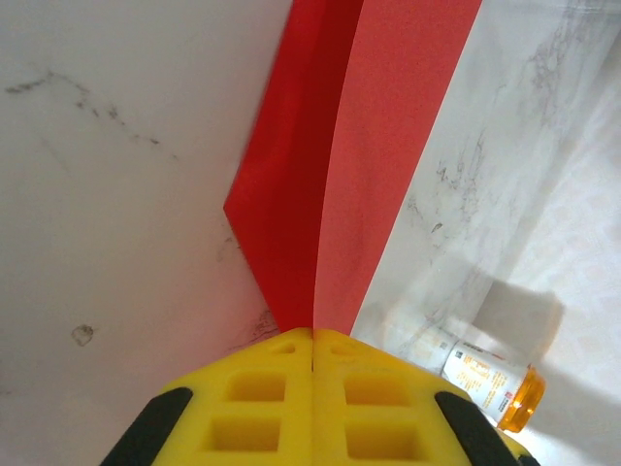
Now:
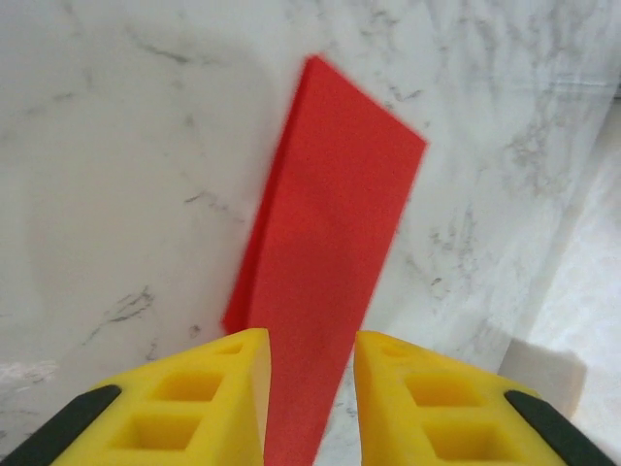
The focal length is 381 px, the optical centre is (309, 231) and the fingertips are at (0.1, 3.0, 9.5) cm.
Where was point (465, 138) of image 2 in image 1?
[491, 40]
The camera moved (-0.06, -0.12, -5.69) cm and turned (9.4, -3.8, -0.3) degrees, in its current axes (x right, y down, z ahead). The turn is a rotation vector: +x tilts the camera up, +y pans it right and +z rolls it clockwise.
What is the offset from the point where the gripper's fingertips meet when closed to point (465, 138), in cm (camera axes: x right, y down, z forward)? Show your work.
Same point in image 1: (491, 40)
Lens distortion: small
Without the rotation = (491, 40) rotated by (-9.4, 3.8, 0.3) degrees = (511, 109)
Parallax in x = 511 - 465 = 46 px
Pixels from centre = 511 - 309 = 202 px
Depth = (focal length × move right - pixels from centre × move ahead) / parallax = (381 × (-0.06) - 202 × (-5.69)) / 46 = (-22.86 - (-1149.38)) / 46 = 1126.52 / 46 = 24.5 cm
Right of the camera = (x - centre x) × depth / focal length = (465 - 309) × 24.5 / 381 = 10.0 cm
Down from the camera = (y - centre y) × depth / focal length = (138 - 231) × 24.5 / 381 = -6.0 cm
Offset = (right, down, depth) - fingertips = (10.0, -6.0, 24.5) - (0.1, 3.0, 9.5) = (9.9, -9.0, 15.0) cm
Between the fingers? no
